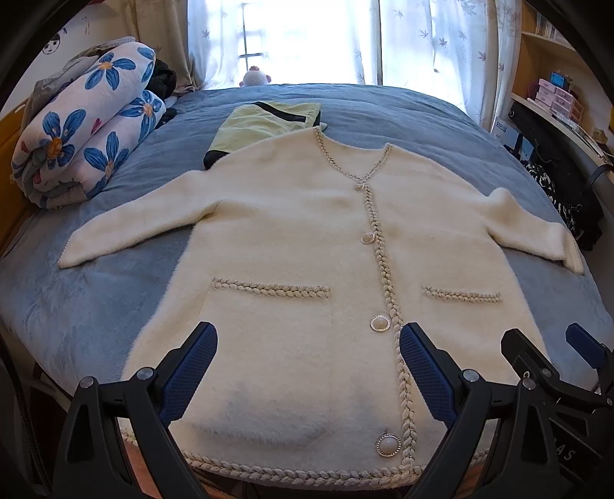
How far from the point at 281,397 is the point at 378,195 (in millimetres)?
362

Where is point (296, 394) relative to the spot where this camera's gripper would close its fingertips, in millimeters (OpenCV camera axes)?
(-8, 90, 65)

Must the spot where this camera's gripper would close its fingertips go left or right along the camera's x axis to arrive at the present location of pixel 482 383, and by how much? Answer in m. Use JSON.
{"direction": "right", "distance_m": 0.064}

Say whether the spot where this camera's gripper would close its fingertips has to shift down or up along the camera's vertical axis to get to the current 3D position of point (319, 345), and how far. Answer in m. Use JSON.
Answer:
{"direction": "down", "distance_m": 0.053}

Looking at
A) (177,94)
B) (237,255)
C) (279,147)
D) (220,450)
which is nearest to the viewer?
(220,450)

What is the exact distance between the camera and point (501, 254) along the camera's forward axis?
12.69 inches

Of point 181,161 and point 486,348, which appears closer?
point 486,348

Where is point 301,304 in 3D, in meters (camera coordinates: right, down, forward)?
(-0.004, 0.050, 0.269)

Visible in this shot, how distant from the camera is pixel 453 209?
38.4 cm

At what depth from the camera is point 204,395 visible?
0.191 m

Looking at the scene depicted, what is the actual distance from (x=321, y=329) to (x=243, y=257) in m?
0.146

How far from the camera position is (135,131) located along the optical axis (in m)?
0.606

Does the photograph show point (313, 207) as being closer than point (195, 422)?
No

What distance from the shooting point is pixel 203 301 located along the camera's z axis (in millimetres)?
272

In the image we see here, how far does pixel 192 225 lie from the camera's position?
373mm

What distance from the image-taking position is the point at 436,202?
1.297 feet

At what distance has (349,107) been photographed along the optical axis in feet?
2.343

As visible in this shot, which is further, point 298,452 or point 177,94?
point 177,94

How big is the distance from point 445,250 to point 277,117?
0.572 m

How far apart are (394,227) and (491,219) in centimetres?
23.2

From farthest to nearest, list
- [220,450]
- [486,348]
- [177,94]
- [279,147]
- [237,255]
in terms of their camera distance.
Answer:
[177,94]
[279,147]
[237,255]
[486,348]
[220,450]

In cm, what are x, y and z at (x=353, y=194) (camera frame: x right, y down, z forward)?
(8.6, -11.9, 40.6)

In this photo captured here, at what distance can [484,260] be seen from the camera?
311 mm

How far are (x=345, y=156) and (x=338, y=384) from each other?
0.465 m

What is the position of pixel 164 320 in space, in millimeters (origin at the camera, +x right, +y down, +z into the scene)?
(-174, 74, 249)

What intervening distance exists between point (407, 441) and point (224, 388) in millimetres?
180

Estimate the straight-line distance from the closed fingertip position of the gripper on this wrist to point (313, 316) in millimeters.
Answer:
131
